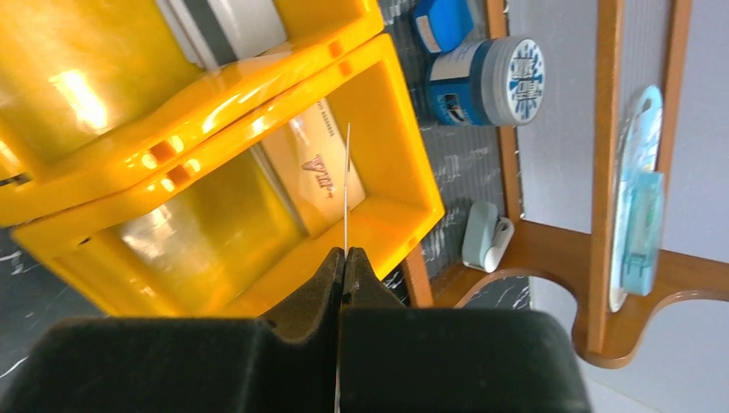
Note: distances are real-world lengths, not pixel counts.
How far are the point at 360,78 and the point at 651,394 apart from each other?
0.58 m

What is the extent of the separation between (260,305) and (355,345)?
216 millimetres

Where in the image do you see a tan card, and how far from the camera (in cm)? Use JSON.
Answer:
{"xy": [318, 163], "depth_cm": 24.7}

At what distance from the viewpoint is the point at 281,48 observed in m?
0.20

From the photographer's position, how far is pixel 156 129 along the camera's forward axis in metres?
0.14

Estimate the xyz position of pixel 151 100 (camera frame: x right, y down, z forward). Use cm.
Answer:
(-10.9, -5.6, 18.9)

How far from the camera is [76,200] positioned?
13.2 cm

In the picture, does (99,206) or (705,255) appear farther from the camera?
(705,255)

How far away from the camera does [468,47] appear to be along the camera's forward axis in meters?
0.28

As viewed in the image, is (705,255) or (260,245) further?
(705,255)

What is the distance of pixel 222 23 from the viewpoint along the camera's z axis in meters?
0.20

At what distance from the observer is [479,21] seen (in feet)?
1.09

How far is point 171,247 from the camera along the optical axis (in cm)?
20.9

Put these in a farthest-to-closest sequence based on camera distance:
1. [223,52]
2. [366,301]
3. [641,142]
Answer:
[641,142]
[223,52]
[366,301]

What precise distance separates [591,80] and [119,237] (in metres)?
0.45

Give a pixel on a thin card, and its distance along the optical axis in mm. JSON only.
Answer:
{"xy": [346, 189], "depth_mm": 251}

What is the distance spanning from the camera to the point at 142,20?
0.590ft

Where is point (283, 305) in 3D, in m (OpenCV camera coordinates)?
(-0.019, 0.022, 0.086)

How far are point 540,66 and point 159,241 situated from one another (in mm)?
286

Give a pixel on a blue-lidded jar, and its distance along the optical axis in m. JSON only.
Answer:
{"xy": [486, 82], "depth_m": 0.261}

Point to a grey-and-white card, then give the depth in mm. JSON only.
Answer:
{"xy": [228, 26], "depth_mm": 201}
